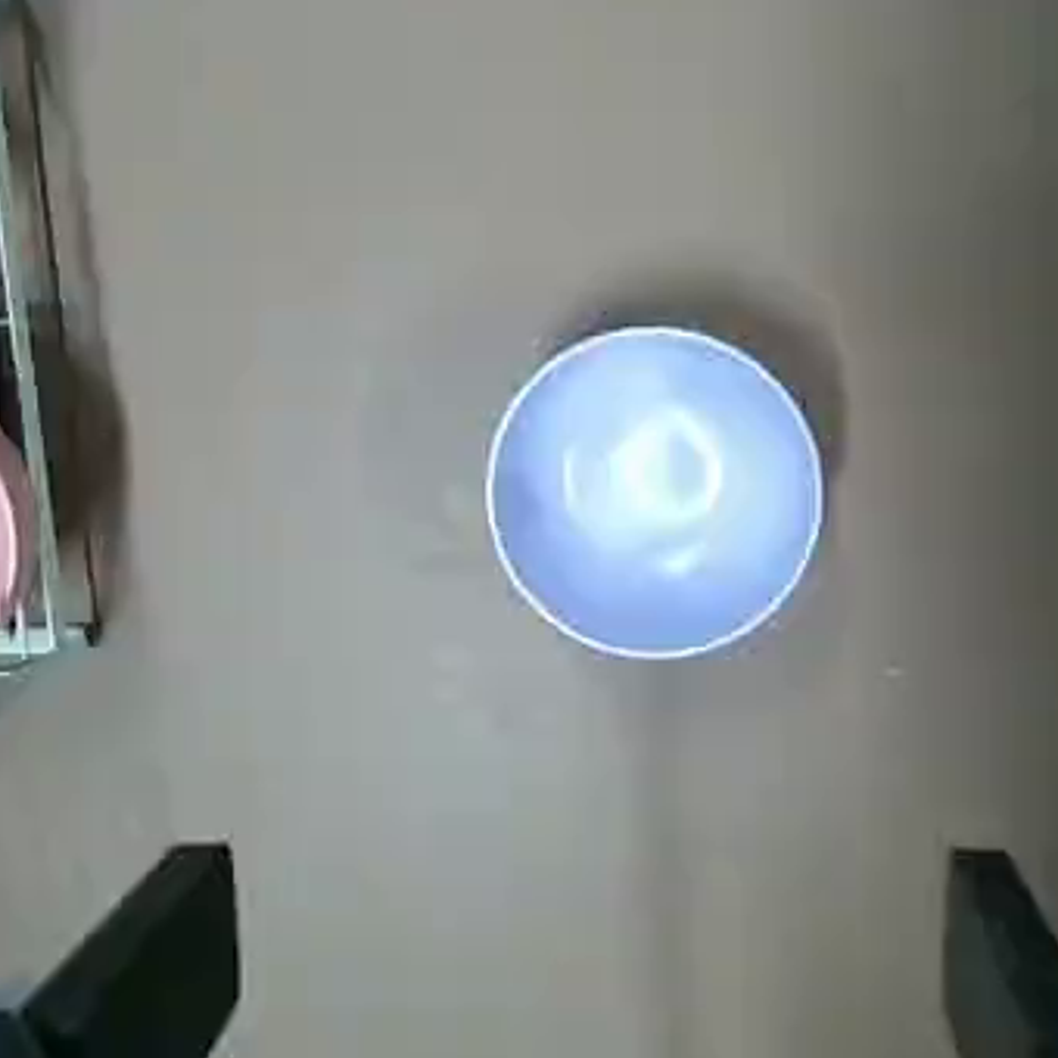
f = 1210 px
How wide must the gripper open to fit around the small round pale lavender bowl seen at x=658, y=493 (cm)?
Answer: Approx. 13.7 cm.
How far does the camera sit from the small round pale lavender bowl seen at x=658, y=493 (cm)?
Answer: Approx. 51.4 cm.
